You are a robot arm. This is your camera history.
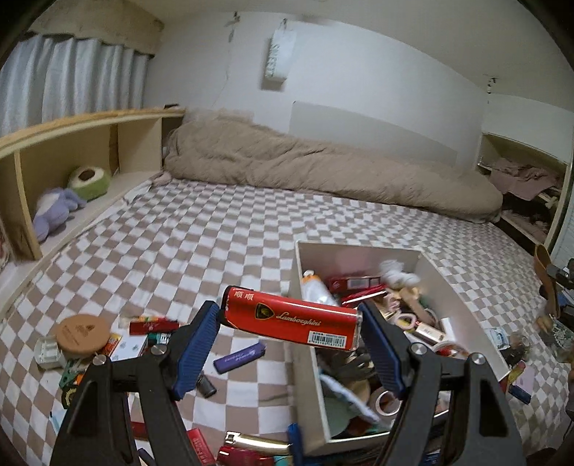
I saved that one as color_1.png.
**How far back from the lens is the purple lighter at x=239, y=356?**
Somewhere near 10.6in.

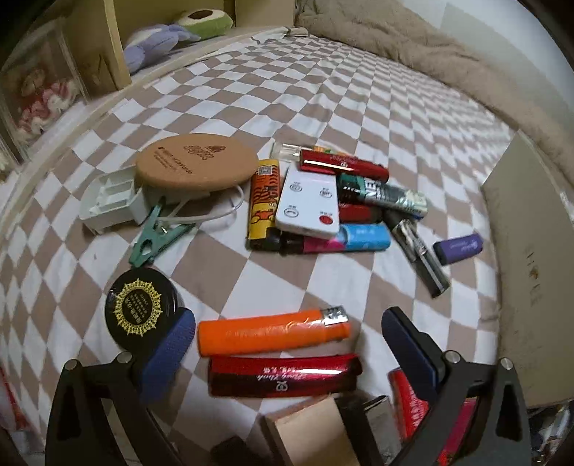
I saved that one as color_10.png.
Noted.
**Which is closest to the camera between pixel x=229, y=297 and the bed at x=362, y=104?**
Pixel x=229, y=297 is closer.

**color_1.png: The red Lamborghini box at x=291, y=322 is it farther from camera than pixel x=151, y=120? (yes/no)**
no

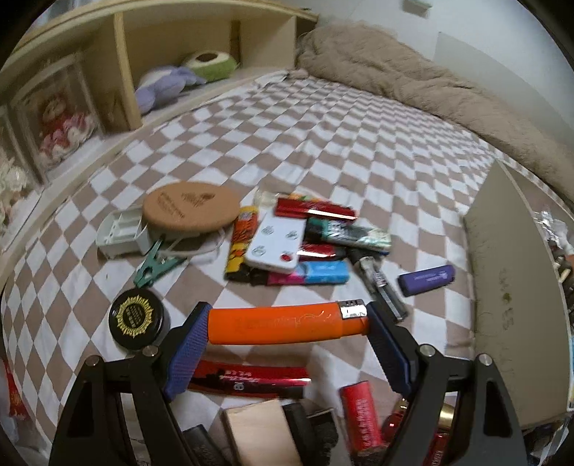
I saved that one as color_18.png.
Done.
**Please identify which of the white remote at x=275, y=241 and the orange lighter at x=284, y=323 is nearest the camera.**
Should be the orange lighter.

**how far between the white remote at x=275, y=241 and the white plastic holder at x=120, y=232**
Roughly 6.0in in a straight line.

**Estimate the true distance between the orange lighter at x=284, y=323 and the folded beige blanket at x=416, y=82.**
My estimate is 36.4in.

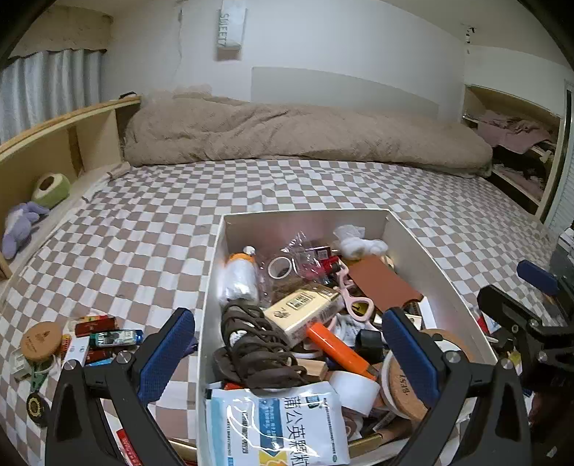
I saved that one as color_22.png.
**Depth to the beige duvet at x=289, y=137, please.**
Estimated at 33.6in.

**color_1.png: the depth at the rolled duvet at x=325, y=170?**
Maybe 37.8in.

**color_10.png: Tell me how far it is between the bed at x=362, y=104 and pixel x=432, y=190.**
Around 6.9in.

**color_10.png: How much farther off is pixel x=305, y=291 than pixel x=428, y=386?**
That's about 3.0in.

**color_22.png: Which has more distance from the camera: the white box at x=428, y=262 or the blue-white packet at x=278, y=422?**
The white box is further.

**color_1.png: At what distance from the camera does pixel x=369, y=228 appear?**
Looks like 28.6in.

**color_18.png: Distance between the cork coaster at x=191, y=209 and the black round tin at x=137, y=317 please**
approx 4.0in

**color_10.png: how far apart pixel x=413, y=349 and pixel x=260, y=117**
~9.8in

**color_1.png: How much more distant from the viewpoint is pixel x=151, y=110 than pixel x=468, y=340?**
Around 16.7in, I think.

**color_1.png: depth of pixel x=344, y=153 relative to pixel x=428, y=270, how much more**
Around 26.3in, I think.

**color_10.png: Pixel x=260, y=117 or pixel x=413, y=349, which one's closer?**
It looks like pixel x=413, y=349 is nearer.

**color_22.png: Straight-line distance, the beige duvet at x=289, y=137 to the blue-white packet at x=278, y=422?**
~35.5in

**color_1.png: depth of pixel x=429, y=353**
2.4in.

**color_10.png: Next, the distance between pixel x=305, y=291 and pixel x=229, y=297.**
It's about 1.8in.

